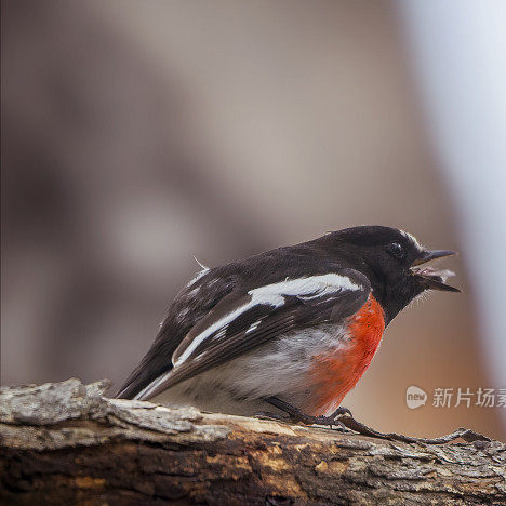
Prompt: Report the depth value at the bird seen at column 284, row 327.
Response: I'd estimate 32.2 centimeters.

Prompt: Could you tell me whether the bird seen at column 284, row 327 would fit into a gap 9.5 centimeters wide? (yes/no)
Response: yes

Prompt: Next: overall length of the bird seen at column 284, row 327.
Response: I make the bird seen at column 284, row 327 about 11.5 centimeters.

